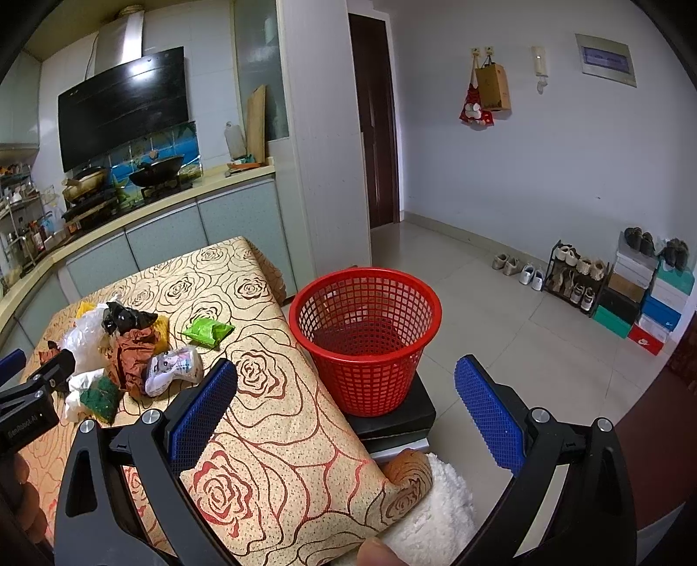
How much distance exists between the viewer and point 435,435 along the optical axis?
0.794 metres

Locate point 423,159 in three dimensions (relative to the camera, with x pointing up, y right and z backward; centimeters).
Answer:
(108.8, 66.1, -206.1)

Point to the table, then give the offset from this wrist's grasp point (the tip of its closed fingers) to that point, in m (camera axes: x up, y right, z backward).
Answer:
(279, 418), offset (-0.085, -0.063, -0.091)

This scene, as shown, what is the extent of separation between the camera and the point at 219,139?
135.9 centimetres

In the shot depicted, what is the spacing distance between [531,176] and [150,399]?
79.47 inches

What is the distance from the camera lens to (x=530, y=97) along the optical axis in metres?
1.061

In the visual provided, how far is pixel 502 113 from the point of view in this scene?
1295mm

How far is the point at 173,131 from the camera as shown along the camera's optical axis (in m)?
1.158

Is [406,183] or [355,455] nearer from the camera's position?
[355,455]

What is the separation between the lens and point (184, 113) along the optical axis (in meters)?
1.088

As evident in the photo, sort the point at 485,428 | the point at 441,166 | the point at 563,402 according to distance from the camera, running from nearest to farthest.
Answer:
the point at 485,428
the point at 563,402
the point at 441,166

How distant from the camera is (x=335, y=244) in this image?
1196mm

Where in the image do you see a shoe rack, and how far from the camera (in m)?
[574, 274], 1.145 m

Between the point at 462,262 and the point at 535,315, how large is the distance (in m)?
0.686

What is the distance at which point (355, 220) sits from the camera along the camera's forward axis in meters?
1.201

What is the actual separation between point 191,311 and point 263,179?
36.91 inches

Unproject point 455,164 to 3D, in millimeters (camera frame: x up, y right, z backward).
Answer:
(951, 856, -1829)

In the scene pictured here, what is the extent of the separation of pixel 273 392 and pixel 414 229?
2.282 metres

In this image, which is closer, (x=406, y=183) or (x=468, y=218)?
(x=468, y=218)
